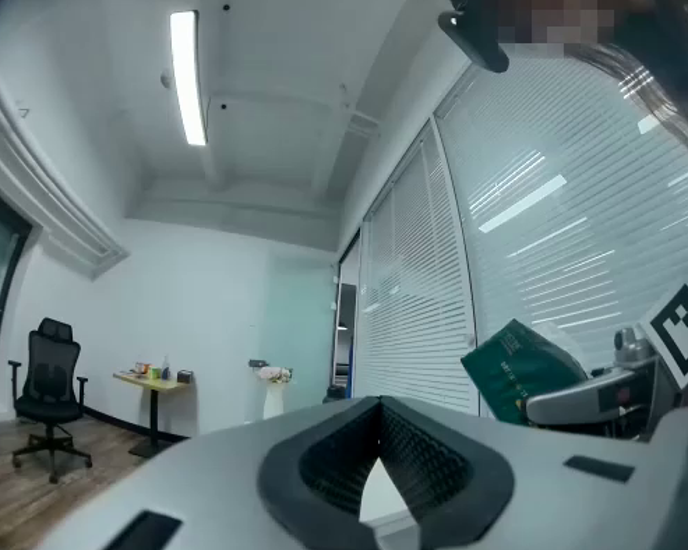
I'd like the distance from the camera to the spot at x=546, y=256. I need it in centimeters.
It's about 37.3cm away.

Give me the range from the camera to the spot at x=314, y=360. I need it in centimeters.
Estimated at 229.5cm.

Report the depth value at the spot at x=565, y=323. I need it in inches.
11.6in from the camera.

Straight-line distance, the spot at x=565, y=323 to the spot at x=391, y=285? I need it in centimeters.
Close to 96.2cm.

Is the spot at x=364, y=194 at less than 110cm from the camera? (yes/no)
no

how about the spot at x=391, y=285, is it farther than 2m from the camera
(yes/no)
no

